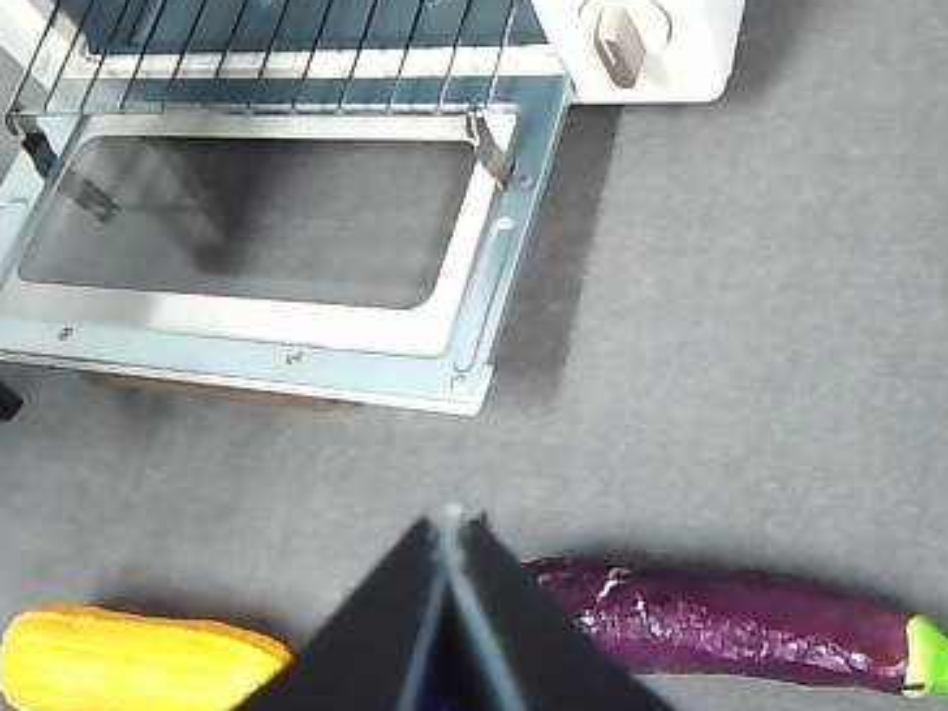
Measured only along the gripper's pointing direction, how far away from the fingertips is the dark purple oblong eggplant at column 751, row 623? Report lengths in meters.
Estimated 0.206 meters.
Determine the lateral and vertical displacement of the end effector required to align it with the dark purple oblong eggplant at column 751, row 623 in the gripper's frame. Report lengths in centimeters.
It's 9.6 centimeters right and 16.0 centimeters down.
